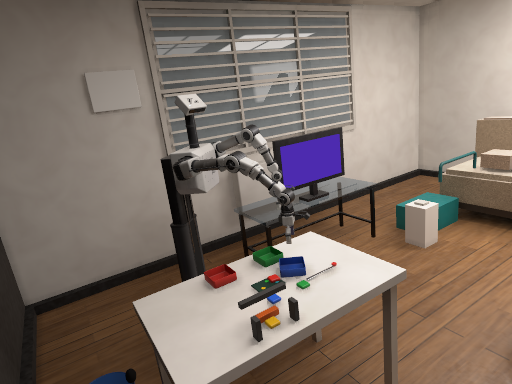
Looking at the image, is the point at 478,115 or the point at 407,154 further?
the point at 407,154

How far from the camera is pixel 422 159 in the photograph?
19.277 ft

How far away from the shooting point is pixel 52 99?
2955 millimetres

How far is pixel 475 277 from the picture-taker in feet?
9.303

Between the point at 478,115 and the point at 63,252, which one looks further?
the point at 478,115

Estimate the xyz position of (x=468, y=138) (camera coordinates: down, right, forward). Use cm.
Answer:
(-81.1, 321.9, 515.5)

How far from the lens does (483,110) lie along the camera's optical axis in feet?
16.037

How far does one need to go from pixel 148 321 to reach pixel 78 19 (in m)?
2.748

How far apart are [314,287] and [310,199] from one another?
1775 mm

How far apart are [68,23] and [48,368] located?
275.2cm

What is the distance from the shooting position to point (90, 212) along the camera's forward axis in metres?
3.270

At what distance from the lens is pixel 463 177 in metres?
3.789

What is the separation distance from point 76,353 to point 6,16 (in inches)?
105.47

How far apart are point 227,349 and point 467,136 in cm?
530.6

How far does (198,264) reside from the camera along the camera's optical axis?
2.370 meters

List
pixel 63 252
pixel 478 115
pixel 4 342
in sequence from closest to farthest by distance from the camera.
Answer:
pixel 4 342 < pixel 63 252 < pixel 478 115

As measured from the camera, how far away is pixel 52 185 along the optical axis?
306.4 centimetres

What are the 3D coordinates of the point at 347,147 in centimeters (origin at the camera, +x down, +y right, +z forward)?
(-65.0, 133.6, 496.7)

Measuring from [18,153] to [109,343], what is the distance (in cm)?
176.0

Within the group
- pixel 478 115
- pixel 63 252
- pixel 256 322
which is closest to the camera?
pixel 256 322

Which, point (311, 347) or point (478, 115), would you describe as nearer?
point (311, 347)

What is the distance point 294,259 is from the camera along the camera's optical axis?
1818mm

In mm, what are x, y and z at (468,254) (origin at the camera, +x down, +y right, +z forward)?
(588, 1998, 3199)
